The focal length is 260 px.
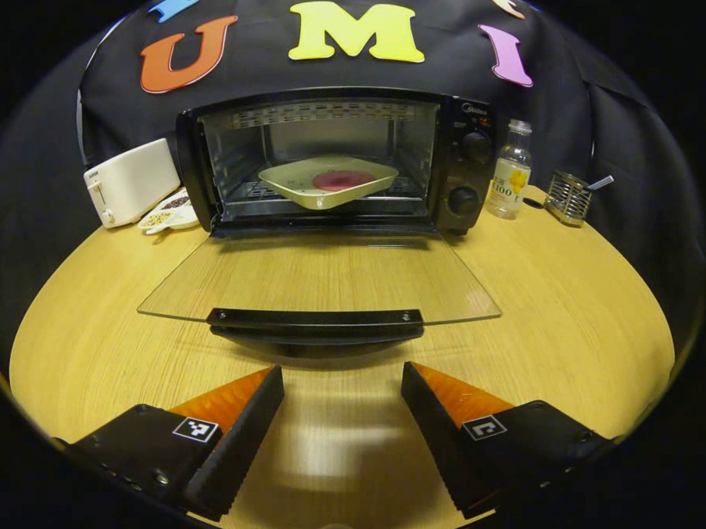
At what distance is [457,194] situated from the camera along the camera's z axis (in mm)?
234

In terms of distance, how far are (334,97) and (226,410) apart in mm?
264

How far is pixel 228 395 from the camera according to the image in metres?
0.098

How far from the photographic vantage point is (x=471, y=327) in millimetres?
184

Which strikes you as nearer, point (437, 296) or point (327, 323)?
point (327, 323)

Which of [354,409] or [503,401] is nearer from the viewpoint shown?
[503,401]

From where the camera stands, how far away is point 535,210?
1.233 feet

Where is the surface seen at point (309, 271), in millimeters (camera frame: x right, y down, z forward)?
(-43, 8, 243)

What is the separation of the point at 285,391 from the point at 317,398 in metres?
0.022

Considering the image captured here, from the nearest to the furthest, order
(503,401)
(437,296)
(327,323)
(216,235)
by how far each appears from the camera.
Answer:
(503,401) → (327,323) → (437,296) → (216,235)

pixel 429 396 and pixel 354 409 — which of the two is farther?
pixel 354 409

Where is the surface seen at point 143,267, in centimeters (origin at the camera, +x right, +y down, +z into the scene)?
(-27.7, 0.4, 24.5)

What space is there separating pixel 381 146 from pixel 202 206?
338mm

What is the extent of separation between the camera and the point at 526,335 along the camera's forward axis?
17.0cm

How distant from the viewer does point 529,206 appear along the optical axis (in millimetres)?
390

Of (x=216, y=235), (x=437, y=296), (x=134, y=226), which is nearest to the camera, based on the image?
(x=437, y=296)

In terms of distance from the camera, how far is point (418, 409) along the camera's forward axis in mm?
109

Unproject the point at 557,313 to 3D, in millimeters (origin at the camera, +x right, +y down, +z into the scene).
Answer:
(206, 55, 184)

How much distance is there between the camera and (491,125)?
0.598ft

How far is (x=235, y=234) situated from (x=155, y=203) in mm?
304

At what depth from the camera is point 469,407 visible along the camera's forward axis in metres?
0.086

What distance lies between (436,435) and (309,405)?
0.087 meters

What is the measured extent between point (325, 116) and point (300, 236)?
0.173m
